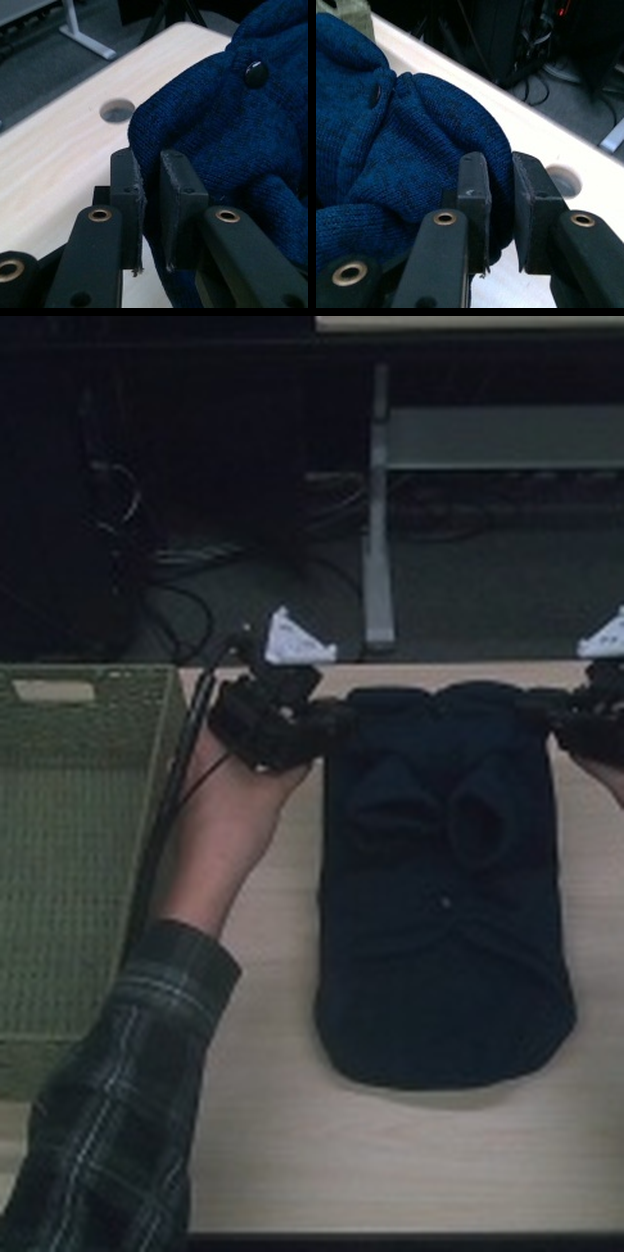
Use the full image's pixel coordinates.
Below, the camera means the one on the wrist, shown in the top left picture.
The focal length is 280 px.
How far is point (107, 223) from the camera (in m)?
0.067
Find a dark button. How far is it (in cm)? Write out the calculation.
Location: (255, 73)
Edge pixels: (256, 62), (256, 87)
Size in the image = 87 - 62 = 25 px
True size ≈ 1.0 cm
Distance from the camera = focal length · true size / size in the image = 280 · 1.0 / 25 = 11.2 cm
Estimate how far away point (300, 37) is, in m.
0.135
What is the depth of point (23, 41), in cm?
195.8
